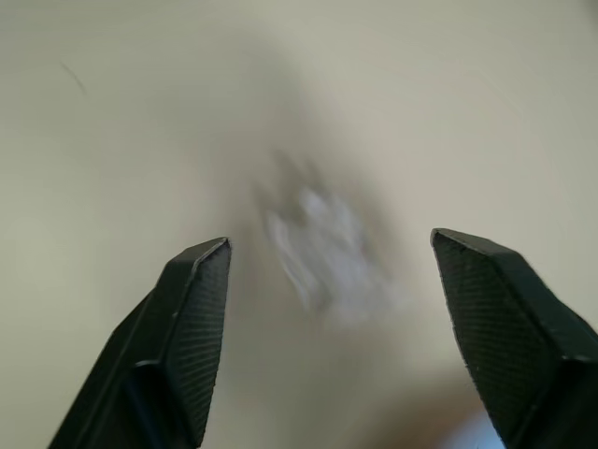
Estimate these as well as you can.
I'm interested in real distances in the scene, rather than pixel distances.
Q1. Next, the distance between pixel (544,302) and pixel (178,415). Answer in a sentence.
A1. The Euclidean distance from pixel (544,302) to pixel (178,415) measures 66 mm.

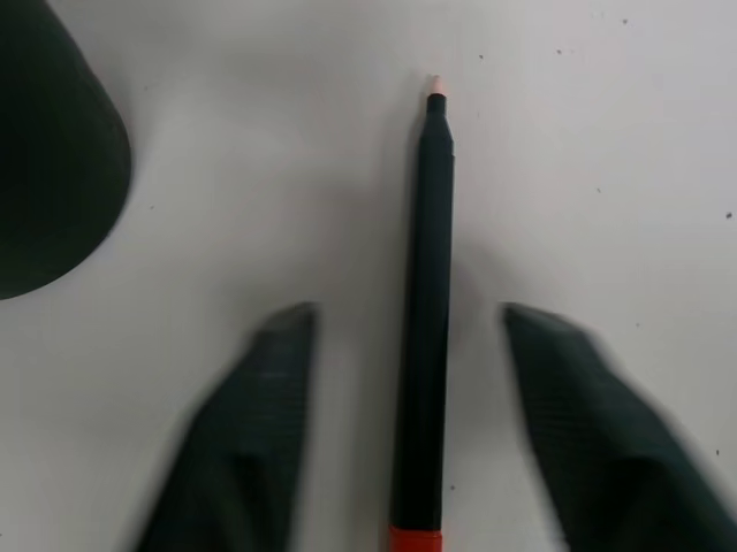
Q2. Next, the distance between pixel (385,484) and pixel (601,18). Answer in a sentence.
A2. The Euclidean distance from pixel (385,484) to pixel (601,18) measures 151 mm.

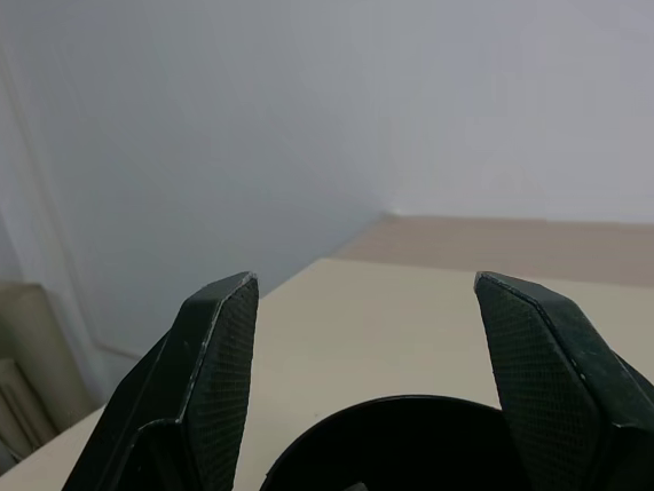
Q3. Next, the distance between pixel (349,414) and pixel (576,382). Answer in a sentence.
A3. The Euclidean distance from pixel (349,414) to pixel (576,382) measures 124 mm.

